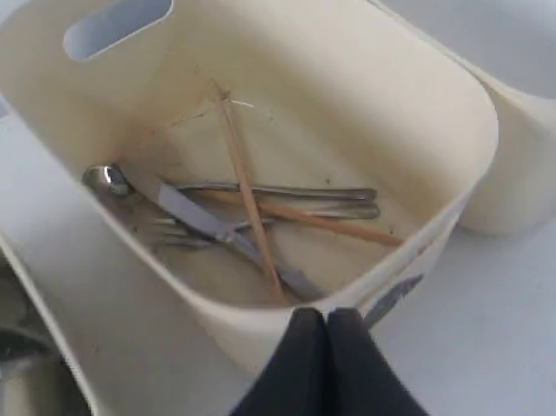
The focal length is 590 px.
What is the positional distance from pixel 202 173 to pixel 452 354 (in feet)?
0.748

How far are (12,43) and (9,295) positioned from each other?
16.1 cm

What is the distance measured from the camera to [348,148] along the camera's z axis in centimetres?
43.0

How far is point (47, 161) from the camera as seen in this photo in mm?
493

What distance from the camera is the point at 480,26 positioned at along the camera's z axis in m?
0.407

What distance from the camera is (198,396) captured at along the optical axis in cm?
37.3

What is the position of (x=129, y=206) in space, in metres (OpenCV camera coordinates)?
(-0.112, -0.001, 0.456)

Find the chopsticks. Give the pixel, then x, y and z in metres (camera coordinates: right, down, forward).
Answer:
[245, 185], at (-0.024, -0.017, 0.448)

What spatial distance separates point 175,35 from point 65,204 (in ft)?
0.506

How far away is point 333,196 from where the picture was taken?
0.441m

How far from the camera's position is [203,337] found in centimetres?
39.4

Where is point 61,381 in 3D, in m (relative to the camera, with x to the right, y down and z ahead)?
(-0.087, 0.071, 0.251)

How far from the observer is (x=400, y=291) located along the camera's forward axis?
13.13 inches

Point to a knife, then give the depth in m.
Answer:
(205,219), 0.432 m

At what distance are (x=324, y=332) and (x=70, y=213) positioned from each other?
394 millimetres

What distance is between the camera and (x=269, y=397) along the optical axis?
8.4 centimetres

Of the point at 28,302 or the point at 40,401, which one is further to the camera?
the point at 28,302

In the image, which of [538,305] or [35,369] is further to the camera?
[538,305]

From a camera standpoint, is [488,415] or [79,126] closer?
[488,415]
